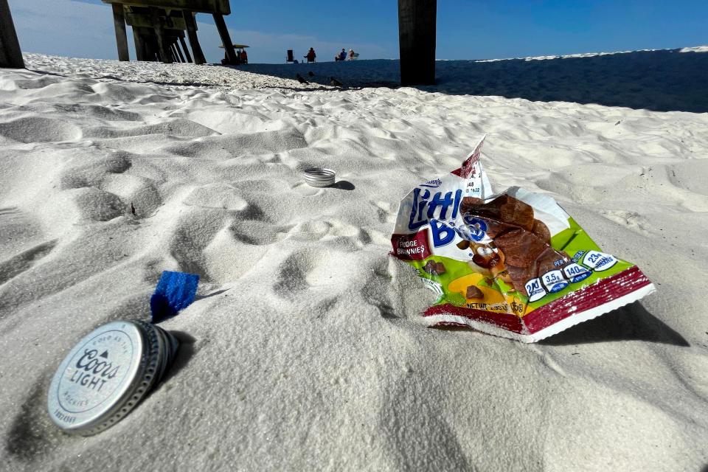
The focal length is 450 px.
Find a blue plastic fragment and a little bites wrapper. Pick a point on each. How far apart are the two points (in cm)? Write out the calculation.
Blue plastic fragment: at (172, 294), depth ~ 18.3 cm
Little bites wrapper: at (506, 257), depth ~ 19.3 cm
Difference in the image plane ~ 13.9 cm
Depth difference = 19.3 - 18.3 = 1.0 cm
Distance = sqrt(difference in the image plane**2 + depth difference**2) = sqrt(13.9**2 + 1.0**2) = 13.9 cm
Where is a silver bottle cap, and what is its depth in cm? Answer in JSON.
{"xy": [108, 375], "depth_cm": 13.6}
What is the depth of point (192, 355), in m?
0.151
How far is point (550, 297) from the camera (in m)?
0.173
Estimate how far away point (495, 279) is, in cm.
19.0
